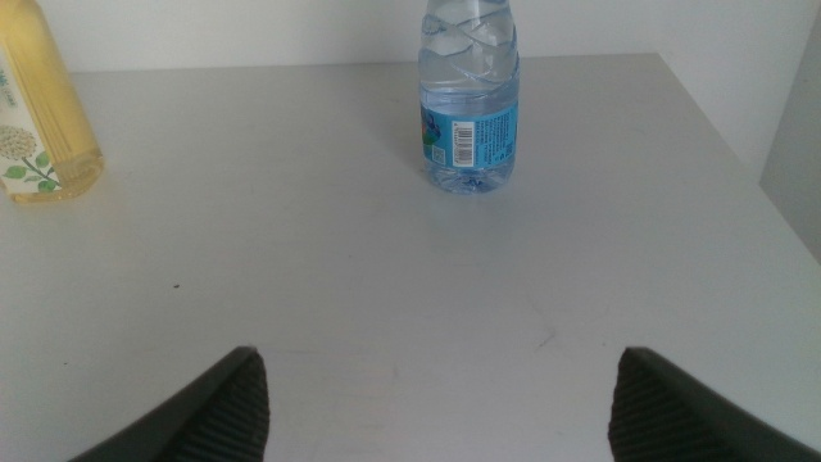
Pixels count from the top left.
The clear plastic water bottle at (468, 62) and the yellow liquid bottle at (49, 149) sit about 0.30 m from each other.
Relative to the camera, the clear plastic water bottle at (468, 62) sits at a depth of 0.36 m.
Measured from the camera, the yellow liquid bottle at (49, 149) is 0.41 m away.
